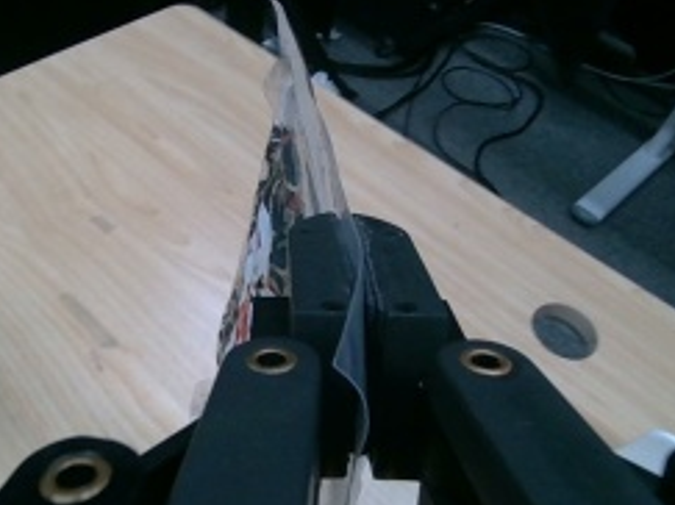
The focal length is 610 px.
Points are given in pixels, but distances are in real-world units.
**What is the direct line distance between the spot at column 384, row 73 and the spot at column 448, row 398?**
5.6 feet

**Which lies at the greater depth: the spot at column 359, row 37 or the spot at column 184, row 129?**
the spot at column 359, row 37

**Could you estimate how far the spot at column 448, row 398 is from the camera?**
0.2 feet

**Using depth, how far is the spot at column 184, row 129 from the spot at column 554, row 9?**
4.8 feet

**How far does the camera sit from the spot at column 501, row 106?**
5.5 feet

**How far do you reckon the spot at column 359, row 37 is from the spot at column 501, row 106?**
1.5 feet

**the depth at the spot at column 384, row 73?**
5.6 feet

**What's the depth to the spot at column 554, row 9?**
5.5 feet

